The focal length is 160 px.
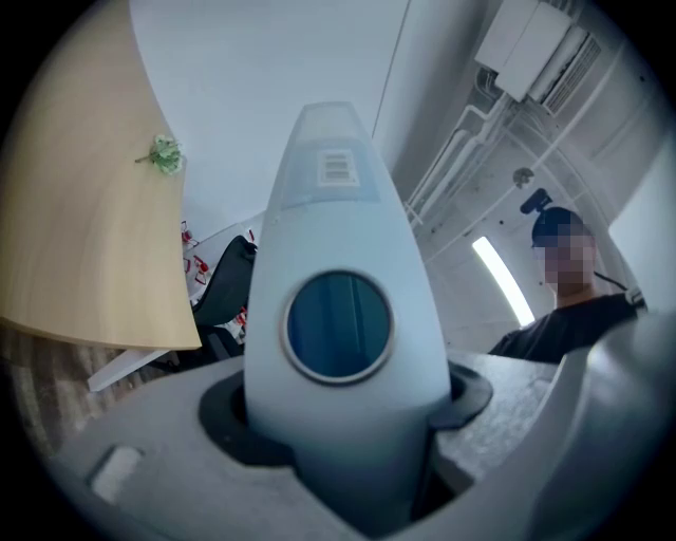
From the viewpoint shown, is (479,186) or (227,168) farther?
(479,186)

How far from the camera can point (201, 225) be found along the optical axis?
1.02 m

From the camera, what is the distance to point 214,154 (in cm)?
70.7

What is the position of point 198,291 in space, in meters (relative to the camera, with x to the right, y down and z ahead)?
(-1.102, 0.161, 0.967)

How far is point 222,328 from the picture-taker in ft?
3.70

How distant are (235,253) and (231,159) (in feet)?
2.10

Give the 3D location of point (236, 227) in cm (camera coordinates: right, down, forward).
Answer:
(-96.2, -38.4, 126.1)

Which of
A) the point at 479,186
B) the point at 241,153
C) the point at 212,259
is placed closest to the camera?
the point at 241,153

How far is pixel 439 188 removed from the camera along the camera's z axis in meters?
1.70

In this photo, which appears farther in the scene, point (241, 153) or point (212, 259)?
point (212, 259)

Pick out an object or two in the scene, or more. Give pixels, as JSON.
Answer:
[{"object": "panel", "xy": [336, 317]}]

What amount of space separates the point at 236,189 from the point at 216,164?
26.2 centimetres

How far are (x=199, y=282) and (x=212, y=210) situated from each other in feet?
1.88

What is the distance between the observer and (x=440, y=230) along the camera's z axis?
3.13 metres

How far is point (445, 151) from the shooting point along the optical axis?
4.380 feet

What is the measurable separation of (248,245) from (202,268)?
0.55m

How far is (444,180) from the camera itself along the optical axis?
156.7 centimetres

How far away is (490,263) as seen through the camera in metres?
1.62
